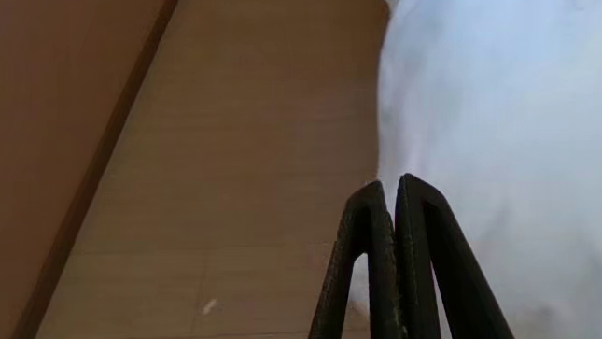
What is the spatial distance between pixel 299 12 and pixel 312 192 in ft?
2.725

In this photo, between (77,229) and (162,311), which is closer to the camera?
(162,311)

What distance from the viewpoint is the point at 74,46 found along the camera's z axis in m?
1.259

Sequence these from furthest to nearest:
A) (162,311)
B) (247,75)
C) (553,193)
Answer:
(247,75)
(162,311)
(553,193)

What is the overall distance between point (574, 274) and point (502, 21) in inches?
8.67

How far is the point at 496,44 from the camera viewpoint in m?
0.477

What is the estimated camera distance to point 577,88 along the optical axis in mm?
400

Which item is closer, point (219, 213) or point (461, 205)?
point (461, 205)

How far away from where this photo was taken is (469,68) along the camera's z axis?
487 mm

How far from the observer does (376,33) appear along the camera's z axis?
67.57 inches

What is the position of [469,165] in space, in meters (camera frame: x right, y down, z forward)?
(0.123, -0.002, 0.443)

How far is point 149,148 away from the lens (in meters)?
1.382

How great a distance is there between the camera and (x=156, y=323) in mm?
991

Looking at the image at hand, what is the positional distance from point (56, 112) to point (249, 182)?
38.0cm

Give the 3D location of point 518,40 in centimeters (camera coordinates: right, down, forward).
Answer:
(16.5, -9.7, 46.2)

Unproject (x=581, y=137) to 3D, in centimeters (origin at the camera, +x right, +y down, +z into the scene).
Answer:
(17.9, -2.0, 38.1)

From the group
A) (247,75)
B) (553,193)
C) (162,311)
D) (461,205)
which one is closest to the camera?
(553,193)

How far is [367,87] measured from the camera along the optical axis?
4.931ft

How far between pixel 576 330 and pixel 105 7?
4.278 ft

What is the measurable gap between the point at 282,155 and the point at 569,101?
94.7 cm

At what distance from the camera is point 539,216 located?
1.256 ft

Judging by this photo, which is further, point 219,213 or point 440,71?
point 219,213

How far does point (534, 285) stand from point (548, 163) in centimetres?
7.9
